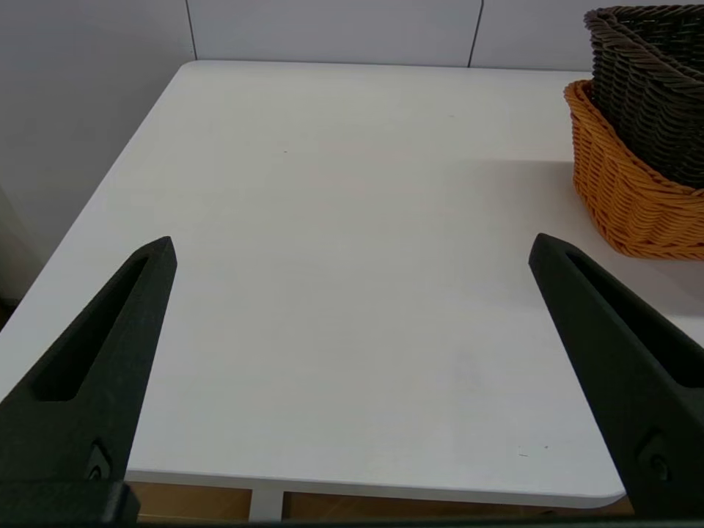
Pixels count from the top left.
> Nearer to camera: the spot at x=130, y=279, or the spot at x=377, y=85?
spot at x=130, y=279
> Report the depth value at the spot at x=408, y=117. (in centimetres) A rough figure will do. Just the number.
58
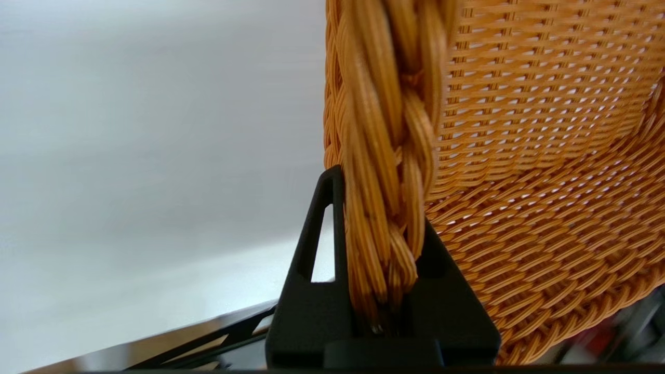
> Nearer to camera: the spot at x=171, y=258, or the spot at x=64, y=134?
spot at x=64, y=134
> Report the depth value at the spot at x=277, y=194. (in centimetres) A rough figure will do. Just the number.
26
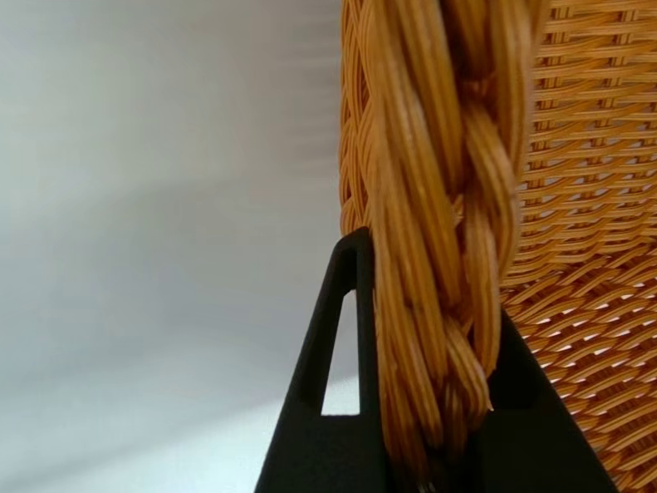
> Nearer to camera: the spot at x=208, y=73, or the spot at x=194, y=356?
spot at x=208, y=73
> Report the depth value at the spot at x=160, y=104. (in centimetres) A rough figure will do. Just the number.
15
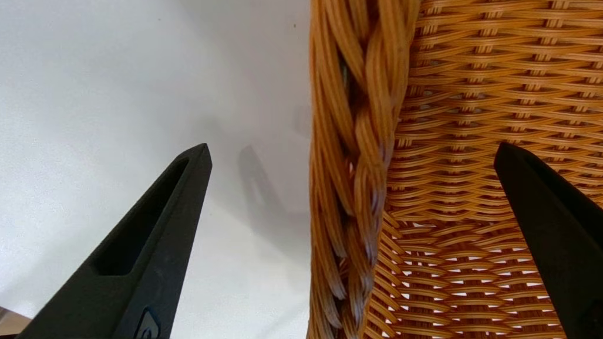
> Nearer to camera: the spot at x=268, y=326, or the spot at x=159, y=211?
spot at x=159, y=211
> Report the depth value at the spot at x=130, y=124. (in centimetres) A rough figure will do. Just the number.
16
